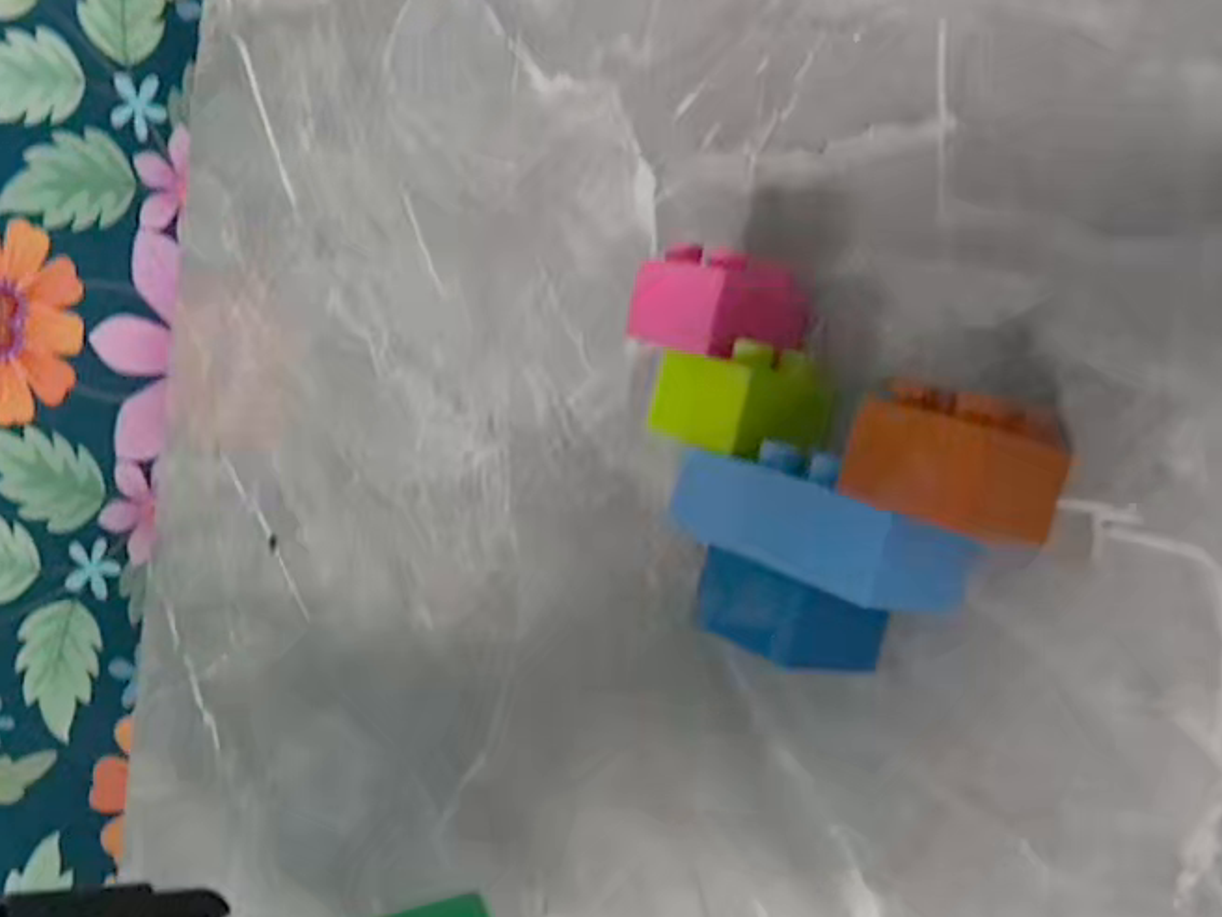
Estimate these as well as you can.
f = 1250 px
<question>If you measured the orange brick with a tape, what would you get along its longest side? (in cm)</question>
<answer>4.2 cm, roughly.</answer>
